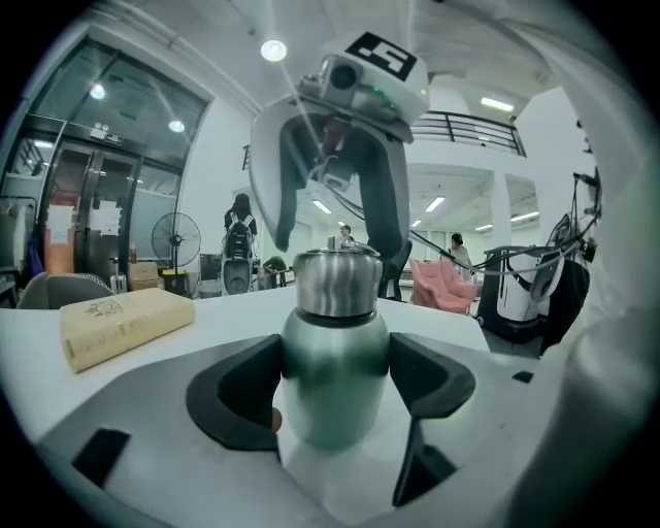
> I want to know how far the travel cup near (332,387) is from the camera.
Maybe 7.8cm.
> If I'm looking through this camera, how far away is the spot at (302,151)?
9.9cm, roughly.
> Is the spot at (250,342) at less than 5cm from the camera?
No.
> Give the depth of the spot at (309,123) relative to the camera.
The camera is 8.2cm from the spot at (309,123).
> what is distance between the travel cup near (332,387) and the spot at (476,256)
621.7cm or so.
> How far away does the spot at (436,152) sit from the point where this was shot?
I'd estimate 199.5cm.
